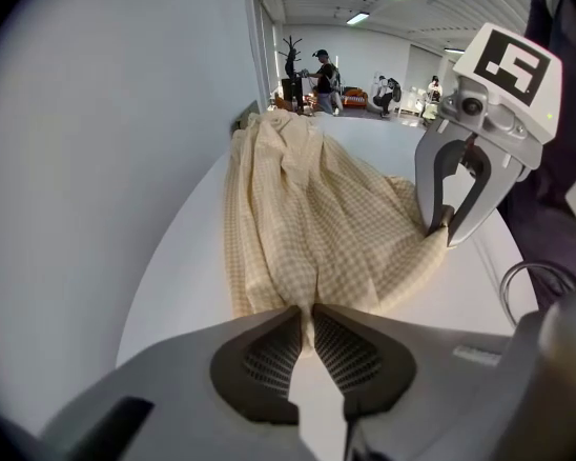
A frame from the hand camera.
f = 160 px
How far from the camera would you say pixel column 400, row 277 is? Answer: 120 millimetres
How far is pixel column 347, row 202 from where the picture was taken? Answer: 174 millimetres
Find the depth of pixel column 333, row 320. Answer: 86 millimetres
